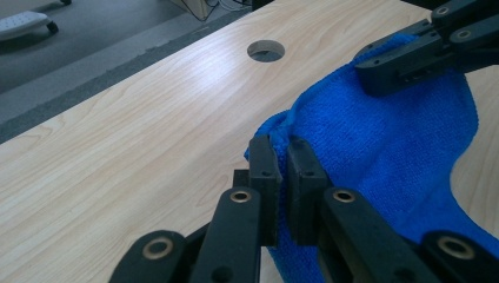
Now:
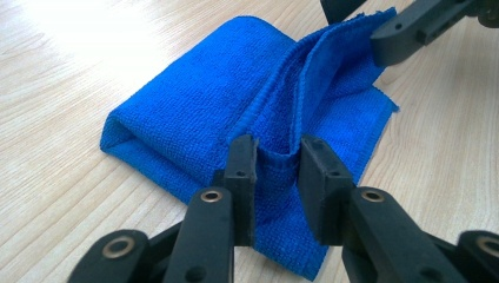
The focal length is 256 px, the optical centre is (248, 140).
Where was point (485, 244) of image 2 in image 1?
on the gripper
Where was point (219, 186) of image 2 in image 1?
on the gripper
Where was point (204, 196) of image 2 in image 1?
on the gripper
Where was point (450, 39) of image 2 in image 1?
out of view
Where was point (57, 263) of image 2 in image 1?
out of view
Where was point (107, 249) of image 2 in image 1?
on the gripper
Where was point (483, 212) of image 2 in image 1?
out of view
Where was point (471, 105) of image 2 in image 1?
out of view
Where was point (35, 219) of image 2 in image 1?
out of view
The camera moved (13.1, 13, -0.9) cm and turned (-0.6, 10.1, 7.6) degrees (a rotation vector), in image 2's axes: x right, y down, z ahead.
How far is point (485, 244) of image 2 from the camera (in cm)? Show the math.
Same point in image 1: it moves with the camera, so can't triangulate
Depth by eye ≈ 5.3 cm
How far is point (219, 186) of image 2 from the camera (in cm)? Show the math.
Same point in image 1: it moves with the camera, so can't triangulate
Depth by eye ≈ 7.3 cm
